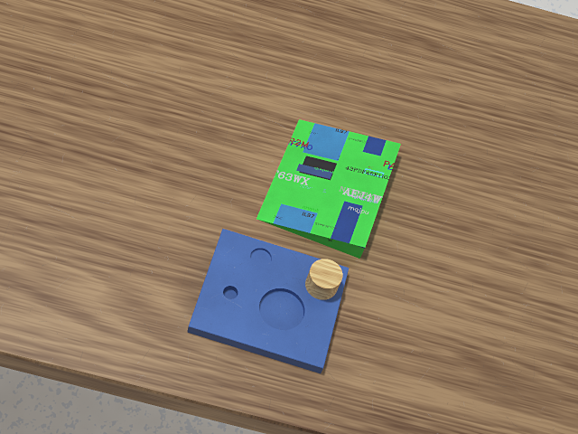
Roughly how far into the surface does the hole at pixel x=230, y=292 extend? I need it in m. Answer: Approx. 0.007 meters.
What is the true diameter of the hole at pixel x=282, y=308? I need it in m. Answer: Approx. 0.040 meters.
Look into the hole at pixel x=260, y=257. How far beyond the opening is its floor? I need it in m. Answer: Approx. 0.003 meters.
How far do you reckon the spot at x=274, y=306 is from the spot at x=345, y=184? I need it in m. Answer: Approx. 0.146 meters.
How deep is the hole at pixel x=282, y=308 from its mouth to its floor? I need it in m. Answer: Approx. 0.005 meters.
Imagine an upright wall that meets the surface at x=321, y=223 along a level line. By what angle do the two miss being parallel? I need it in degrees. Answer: Approx. 78 deg.
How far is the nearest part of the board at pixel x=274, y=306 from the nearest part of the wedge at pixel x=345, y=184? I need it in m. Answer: Approx. 0.021 meters.
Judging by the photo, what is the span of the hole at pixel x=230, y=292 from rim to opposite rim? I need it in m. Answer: Approx. 0.013 meters.
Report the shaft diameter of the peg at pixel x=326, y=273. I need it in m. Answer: Approx. 0.029 meters.
